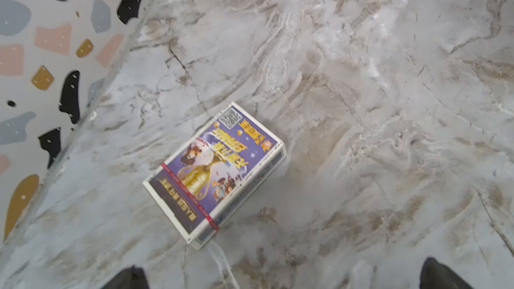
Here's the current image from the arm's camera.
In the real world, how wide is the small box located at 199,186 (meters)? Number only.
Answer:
0.060
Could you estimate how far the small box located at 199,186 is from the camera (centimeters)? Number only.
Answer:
21.1
